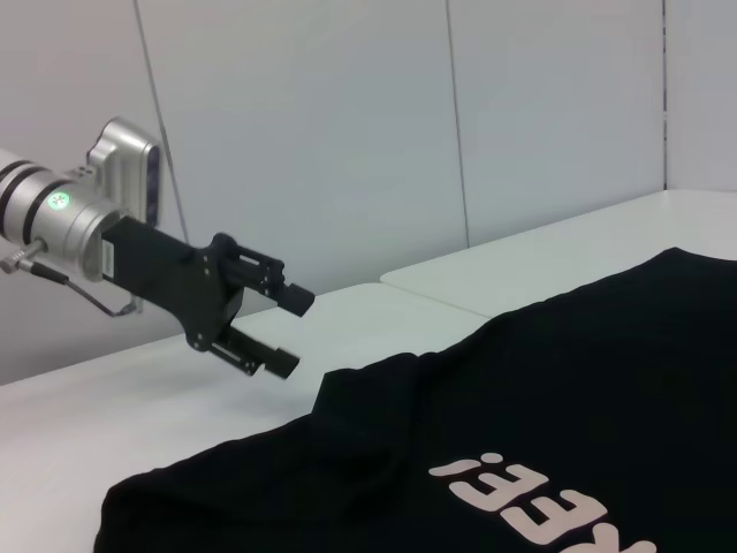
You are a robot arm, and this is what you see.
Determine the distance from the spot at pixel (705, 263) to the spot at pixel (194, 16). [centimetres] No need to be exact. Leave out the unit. 63
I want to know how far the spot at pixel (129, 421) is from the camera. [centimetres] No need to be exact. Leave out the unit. 60
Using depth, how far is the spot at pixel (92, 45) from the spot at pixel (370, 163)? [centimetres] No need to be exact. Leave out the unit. 36
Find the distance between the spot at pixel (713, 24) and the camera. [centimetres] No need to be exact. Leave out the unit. 103
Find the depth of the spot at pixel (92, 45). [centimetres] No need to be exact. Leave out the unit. 76
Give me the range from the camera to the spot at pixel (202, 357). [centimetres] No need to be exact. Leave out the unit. 72
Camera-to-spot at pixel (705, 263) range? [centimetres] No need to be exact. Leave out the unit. 76
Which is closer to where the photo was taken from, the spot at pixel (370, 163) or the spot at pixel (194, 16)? spot at pixel (194, 16)
